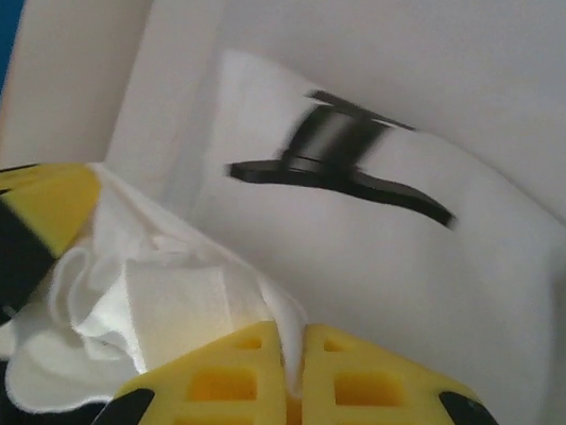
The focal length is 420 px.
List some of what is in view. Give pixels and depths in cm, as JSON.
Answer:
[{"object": "t-shirt", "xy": [377, 260], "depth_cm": 18.0}]

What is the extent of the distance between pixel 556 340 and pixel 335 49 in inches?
7.30

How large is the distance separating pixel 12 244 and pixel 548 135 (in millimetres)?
216

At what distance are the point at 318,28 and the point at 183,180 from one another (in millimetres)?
180

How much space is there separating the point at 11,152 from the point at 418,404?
631 mm

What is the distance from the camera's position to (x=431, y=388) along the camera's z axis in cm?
6.5

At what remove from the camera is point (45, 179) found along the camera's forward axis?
0.603 ft

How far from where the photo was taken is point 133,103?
0.515 metres

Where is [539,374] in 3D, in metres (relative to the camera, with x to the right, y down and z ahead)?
(0.084, 0.053, 0.135)

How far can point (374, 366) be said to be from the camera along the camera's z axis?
0.073 meters

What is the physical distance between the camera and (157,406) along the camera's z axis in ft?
0.202

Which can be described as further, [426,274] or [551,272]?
[426,274]

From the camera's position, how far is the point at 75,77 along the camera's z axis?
560mm

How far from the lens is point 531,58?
0.511ft

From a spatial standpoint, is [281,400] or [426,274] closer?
[281,400]

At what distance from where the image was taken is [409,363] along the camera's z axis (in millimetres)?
73

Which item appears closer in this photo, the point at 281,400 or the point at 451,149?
the point at 281,400

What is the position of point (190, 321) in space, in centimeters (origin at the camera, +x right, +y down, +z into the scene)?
(-2.2, 2.6, 10.1)
